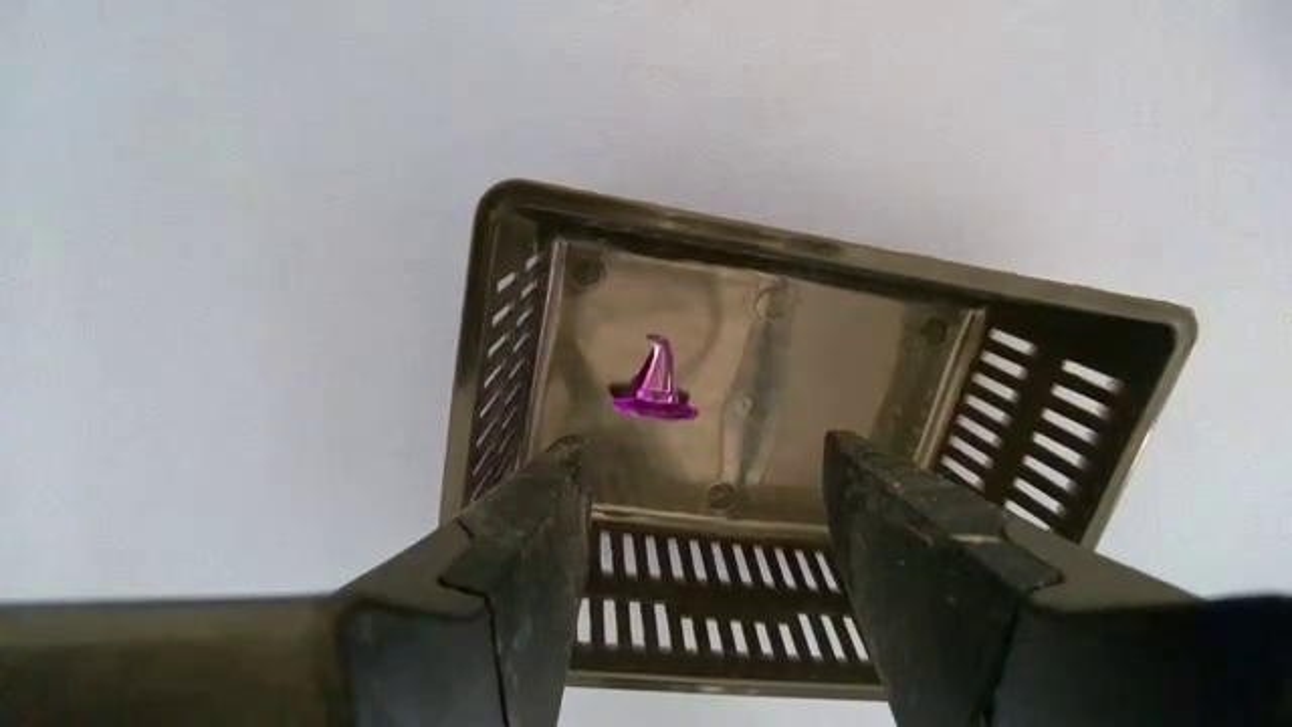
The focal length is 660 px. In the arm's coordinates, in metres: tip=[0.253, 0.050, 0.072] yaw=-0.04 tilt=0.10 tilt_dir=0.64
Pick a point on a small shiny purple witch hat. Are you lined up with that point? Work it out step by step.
Small shiny purple witch hat: pixel (649, 396)
Going straight down, the gripper lands at: (661, 357)
Gap right in the picture ~ -0.004 m
Gap up in the picture ~ -0.011 m
Picture right, in the arm's axes = (cos(yaw), sin(yaw)) = (cos(-0.04), sin(-0.04)) = (0.999, -0.040)
Picture up, in the arm's axes = (-sin(yaw), cos(yaw)) = (0.040, 0.999)
Move = gap right * picture right + gap up * picture up = -0.004 * (0.999, -0.040) + (-0.011) * (0.040, 0.999) = (-0.004, -0.011) m
Goal = tip + move = (0.253, 0.050) + (-0.004, -0.011) = (0.249, 0.039) m
Length of the move = sqrt((-0.004)**2 + (-0.011)**2) = 0.012 m
Lined up (within 0.02 m)? 0.012 < 0.02, so yes
